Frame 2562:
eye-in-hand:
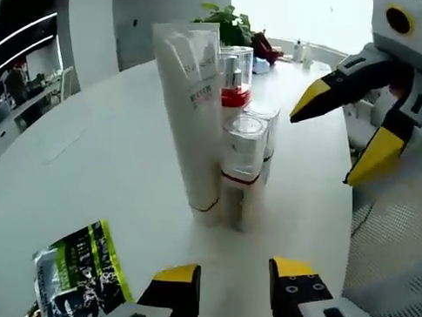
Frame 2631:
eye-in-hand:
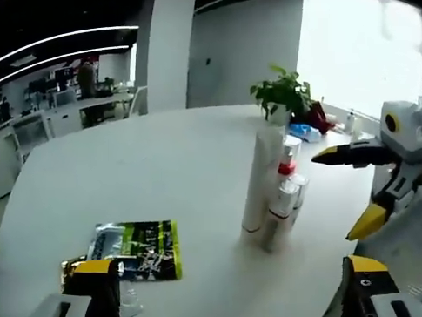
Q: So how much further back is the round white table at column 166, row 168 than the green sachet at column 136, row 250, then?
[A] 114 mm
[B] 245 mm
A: [B]
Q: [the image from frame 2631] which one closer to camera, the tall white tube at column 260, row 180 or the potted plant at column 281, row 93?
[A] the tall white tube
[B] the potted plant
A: [A]
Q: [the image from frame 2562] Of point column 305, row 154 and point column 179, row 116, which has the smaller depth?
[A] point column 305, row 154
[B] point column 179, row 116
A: [B]
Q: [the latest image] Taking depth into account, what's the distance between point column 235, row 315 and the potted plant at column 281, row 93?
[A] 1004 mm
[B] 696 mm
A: [A]
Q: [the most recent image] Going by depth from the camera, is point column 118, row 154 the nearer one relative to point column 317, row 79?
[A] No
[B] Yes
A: [B]
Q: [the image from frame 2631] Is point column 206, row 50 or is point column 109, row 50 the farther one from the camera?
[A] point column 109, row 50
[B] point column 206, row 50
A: [A]
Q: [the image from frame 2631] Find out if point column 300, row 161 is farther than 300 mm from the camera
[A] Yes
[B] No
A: [A]
